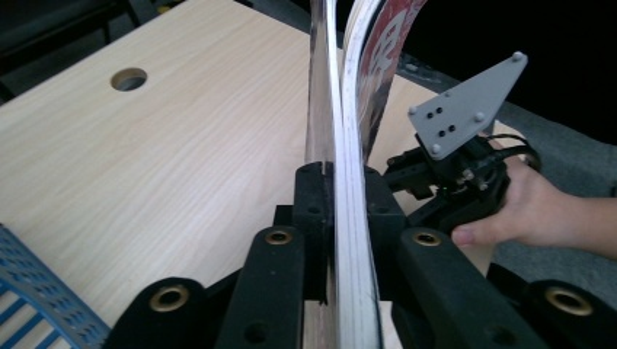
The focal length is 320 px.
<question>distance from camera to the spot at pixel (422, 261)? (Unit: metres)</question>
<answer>0.066 m</answer>
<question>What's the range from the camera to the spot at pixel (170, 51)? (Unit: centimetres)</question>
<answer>48.7 cm</answer>
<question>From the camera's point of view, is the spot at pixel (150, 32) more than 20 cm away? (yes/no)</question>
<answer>Yes</answer>
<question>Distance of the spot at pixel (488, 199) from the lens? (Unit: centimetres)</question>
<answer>23.2 cm</answer>
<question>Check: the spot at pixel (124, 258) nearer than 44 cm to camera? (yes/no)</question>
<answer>Yes</answer>
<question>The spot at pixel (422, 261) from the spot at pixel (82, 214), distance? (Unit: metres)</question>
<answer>0.380 m</answer>
